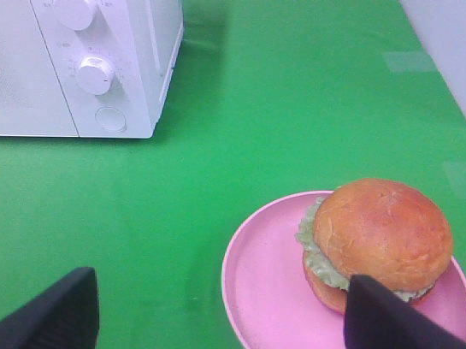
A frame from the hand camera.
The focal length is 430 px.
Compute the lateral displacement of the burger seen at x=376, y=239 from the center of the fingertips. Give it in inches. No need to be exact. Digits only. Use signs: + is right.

+5

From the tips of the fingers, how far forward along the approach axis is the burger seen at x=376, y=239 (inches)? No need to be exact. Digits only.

7

